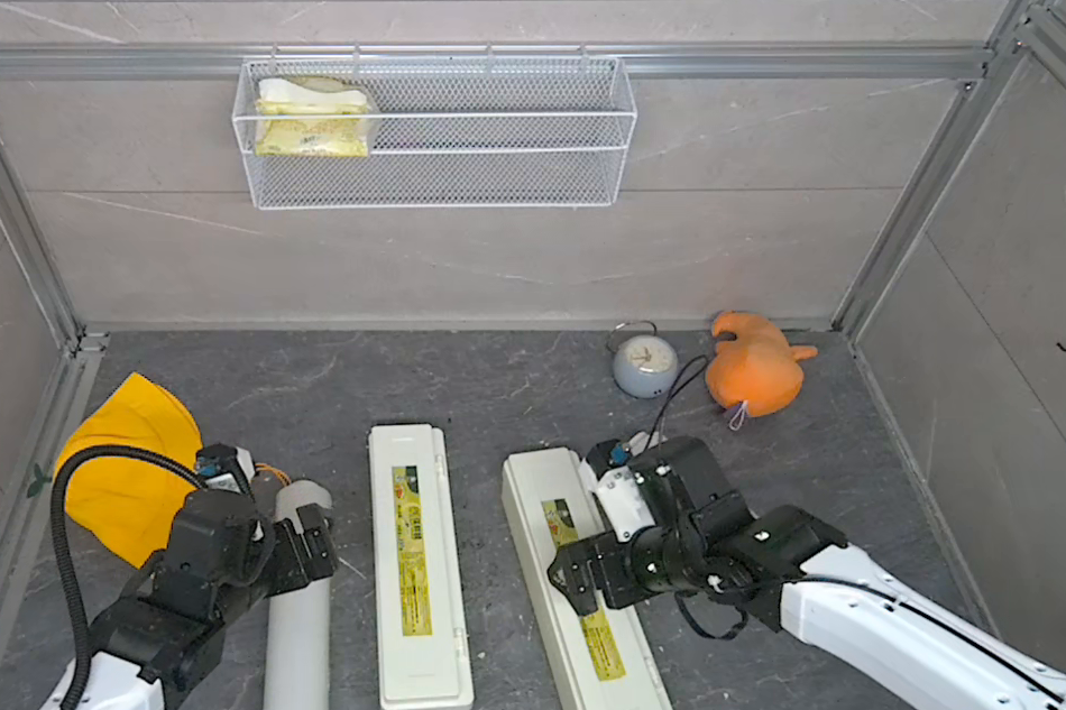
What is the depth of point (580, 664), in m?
0.817
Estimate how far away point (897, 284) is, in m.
1.179
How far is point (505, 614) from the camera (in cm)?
94.7
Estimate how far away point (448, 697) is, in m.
0.810
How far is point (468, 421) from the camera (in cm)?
112.3
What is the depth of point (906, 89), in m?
0.987
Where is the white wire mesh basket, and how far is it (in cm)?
(573, 141), 89.6 cm
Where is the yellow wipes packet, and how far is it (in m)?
(299, 116), 0.889 m
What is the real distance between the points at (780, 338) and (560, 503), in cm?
45.9
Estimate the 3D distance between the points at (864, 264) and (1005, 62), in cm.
31.9
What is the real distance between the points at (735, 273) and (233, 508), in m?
0.874
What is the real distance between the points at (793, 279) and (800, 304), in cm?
7.5
